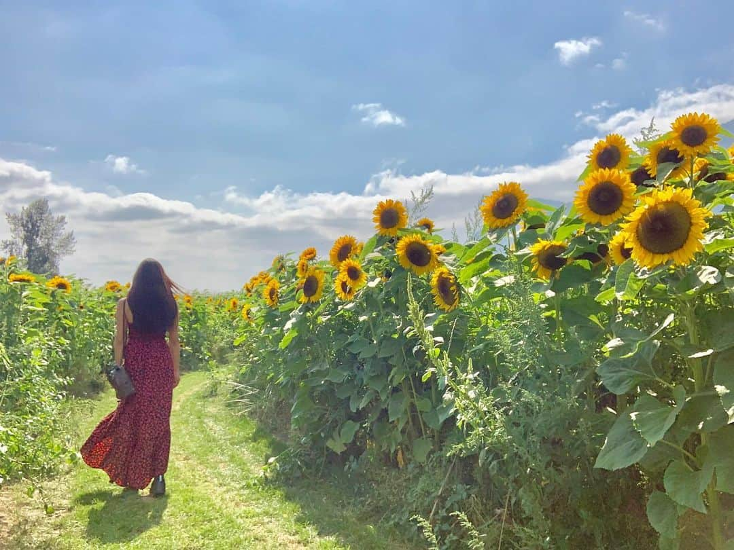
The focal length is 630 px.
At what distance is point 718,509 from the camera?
2.49 metres

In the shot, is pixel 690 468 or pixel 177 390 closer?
pixel 690 468

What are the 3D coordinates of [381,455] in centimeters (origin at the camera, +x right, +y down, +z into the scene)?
(11, 130, 451)

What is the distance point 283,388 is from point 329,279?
133 cm

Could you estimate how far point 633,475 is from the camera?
3141 mm

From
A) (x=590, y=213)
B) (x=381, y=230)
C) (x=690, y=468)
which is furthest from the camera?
(x=381, y=230)

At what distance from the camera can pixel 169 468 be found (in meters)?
5.80

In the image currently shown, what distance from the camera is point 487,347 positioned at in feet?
11.6

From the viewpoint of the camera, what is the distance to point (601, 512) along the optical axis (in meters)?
3.00

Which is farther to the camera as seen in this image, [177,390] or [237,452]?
[177,390]

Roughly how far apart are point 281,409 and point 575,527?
469 centimetres

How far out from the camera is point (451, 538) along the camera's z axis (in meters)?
3.36

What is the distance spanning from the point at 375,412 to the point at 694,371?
233cm

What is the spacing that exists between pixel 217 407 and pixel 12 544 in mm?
4787

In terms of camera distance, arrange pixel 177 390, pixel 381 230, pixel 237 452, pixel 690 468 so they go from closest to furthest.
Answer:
pixel 690 468
pixel 381 230
pixel 237 452
pixel 177 390

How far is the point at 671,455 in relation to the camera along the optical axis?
2.54m

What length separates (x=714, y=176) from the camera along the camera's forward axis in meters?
3.18

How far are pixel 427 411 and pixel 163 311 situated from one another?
244 cm

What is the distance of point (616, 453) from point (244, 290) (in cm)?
745

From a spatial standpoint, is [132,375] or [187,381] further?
[187,381]

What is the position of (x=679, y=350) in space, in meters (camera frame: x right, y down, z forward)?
(1.21, 0.29, 2.43)

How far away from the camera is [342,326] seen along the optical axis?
16.4ft

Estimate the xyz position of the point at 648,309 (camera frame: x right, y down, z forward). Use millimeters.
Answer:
(1279, 159, 2850)
